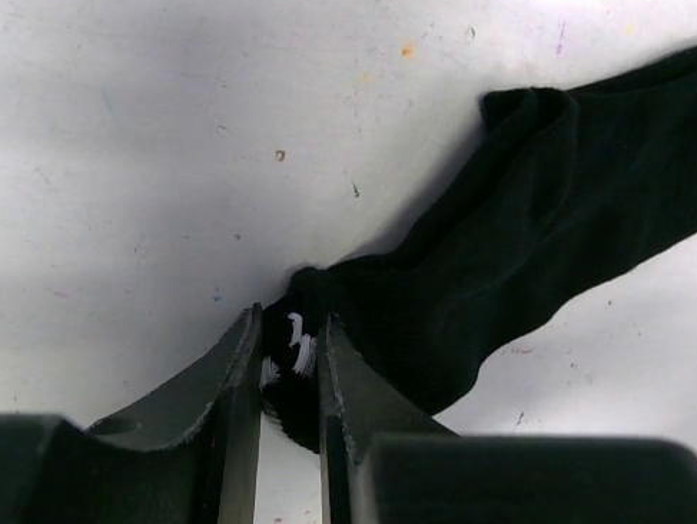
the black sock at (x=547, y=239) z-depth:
196 millimetres
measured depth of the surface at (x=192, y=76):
119 millimetres
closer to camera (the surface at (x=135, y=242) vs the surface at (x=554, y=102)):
the surface at (x=135, y=242)
